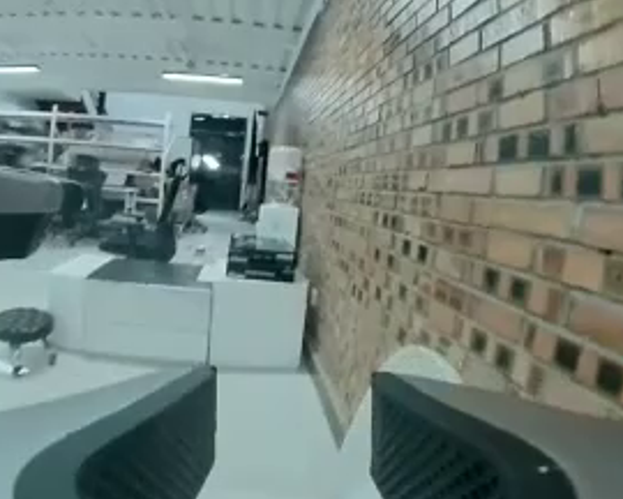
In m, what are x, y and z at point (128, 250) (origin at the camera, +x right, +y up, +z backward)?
(-1.345, -0.034, -2.372)

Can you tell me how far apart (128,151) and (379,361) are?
201.17 inches

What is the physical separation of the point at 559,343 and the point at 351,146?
121.2cm

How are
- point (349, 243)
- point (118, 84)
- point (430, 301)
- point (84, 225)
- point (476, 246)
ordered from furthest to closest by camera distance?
point (118, 84)
point (84, 225)
point (349, 243)
point (430, 301)
point (476, 246)

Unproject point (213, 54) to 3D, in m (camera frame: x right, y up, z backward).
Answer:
(-1.383, 2.745, -4.313)

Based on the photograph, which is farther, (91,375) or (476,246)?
(91,375)

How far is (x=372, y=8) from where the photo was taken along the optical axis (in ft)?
4.057

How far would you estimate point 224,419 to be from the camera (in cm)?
144.4

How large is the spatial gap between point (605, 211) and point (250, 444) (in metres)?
1.391

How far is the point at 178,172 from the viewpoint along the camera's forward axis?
269.9 centimetres

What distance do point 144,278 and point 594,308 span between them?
6.200 feet

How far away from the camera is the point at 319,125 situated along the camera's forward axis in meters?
2.171

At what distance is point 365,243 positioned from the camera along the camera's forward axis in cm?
127.9

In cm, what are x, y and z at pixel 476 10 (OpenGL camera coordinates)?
(37.2, 50.8, -61.5)

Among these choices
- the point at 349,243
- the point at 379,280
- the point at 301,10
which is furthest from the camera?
the point at 301,10

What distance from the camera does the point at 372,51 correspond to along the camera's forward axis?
4.090 feet

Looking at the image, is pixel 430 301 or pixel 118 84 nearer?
pixel 430 301

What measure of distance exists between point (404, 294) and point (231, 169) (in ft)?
14.818

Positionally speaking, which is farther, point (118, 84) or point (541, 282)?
point (118, 84)

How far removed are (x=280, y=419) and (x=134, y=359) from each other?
33.60 inches

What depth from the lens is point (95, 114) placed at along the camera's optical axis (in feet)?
15.155

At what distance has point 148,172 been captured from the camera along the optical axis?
482.0cm

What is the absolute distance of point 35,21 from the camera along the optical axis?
9.956 feet
